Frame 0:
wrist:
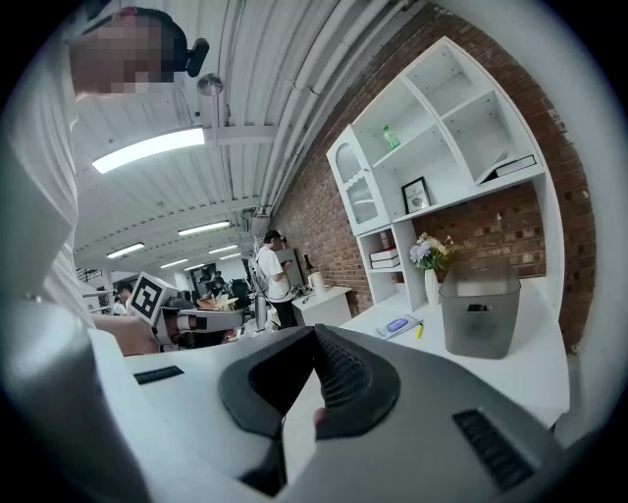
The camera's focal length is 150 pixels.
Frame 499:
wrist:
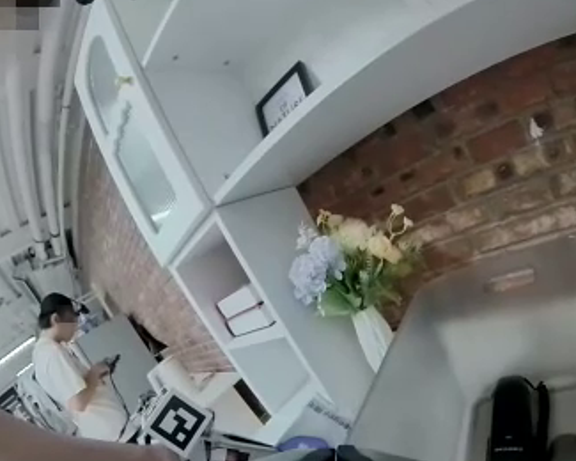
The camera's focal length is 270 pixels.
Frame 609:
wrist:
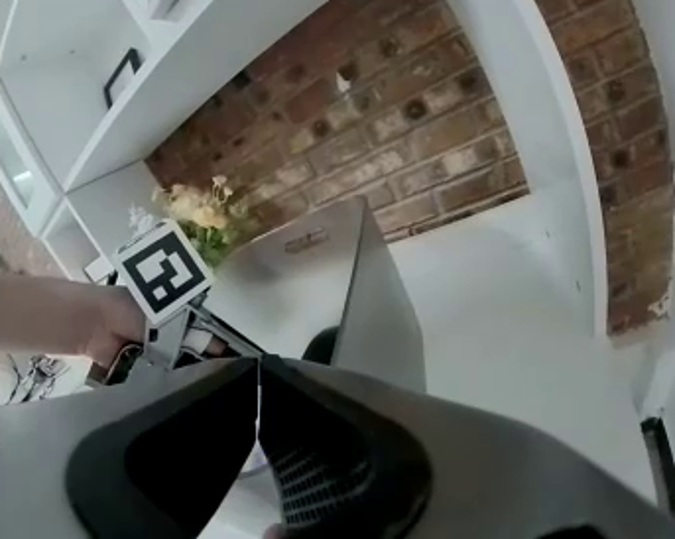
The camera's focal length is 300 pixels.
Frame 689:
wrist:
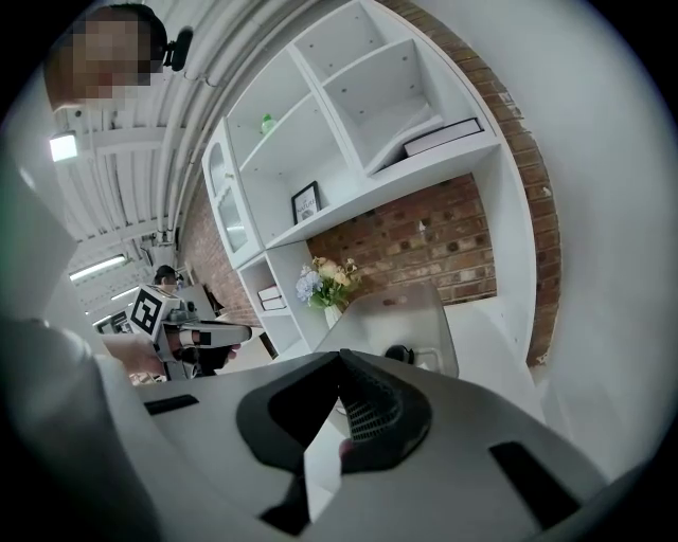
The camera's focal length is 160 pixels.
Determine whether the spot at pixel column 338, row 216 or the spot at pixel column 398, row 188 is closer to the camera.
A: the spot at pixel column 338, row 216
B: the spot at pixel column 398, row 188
B: the spot at pixel column 398, row 188
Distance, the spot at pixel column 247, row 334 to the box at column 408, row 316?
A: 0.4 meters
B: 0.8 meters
A: 0.4 meters
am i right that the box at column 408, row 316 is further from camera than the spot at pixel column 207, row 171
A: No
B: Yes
A: No
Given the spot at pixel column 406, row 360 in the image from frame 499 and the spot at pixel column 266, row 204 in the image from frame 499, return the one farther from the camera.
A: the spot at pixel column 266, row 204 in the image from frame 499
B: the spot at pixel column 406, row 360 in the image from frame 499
A: the spot at pixel column 266, row 204 in the image from frame 499
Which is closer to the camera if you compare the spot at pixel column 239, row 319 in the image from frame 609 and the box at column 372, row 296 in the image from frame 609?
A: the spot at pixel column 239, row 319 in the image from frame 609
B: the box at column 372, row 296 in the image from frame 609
B: the box at column 372, row 296 in the image from frame 609
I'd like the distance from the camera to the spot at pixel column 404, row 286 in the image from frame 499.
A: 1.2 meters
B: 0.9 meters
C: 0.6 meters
C: 0.6 meters
